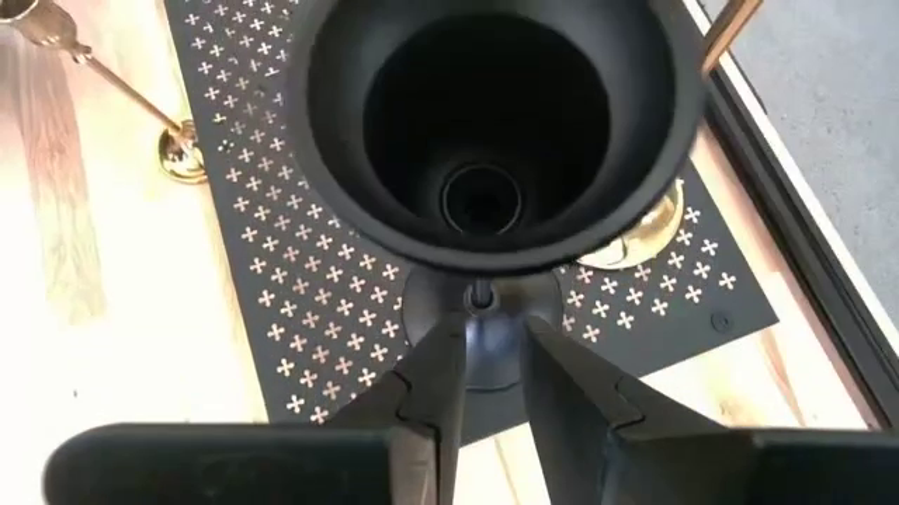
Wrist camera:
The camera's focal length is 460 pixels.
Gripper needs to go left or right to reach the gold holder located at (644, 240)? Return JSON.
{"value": "right"}
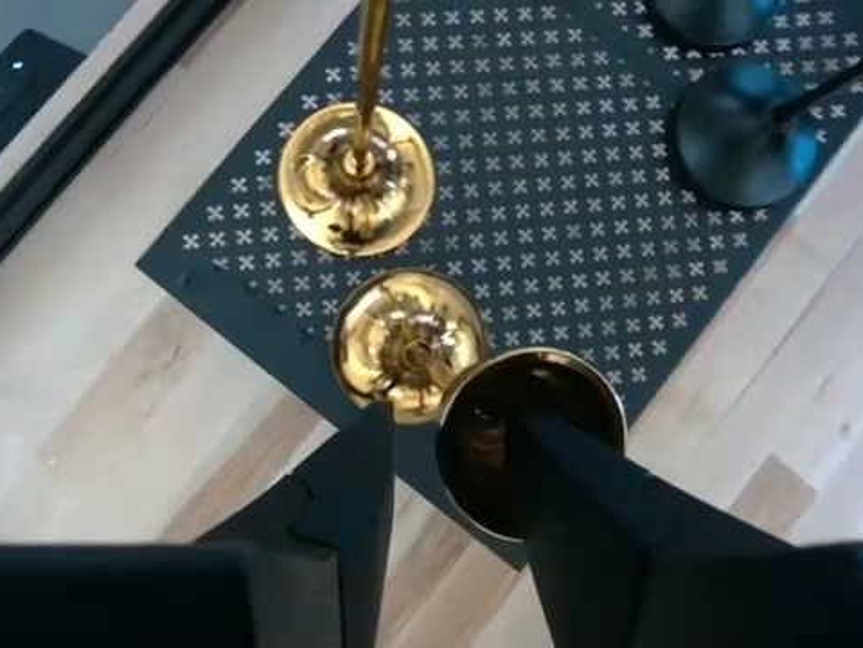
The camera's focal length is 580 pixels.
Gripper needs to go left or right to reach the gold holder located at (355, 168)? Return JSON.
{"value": "left"}
